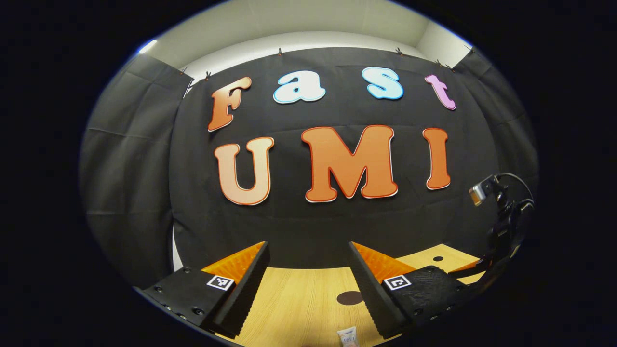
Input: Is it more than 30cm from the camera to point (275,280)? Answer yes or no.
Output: yes
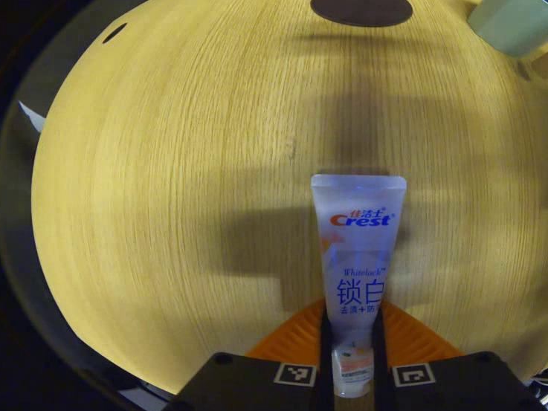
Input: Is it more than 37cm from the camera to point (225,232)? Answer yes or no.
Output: no
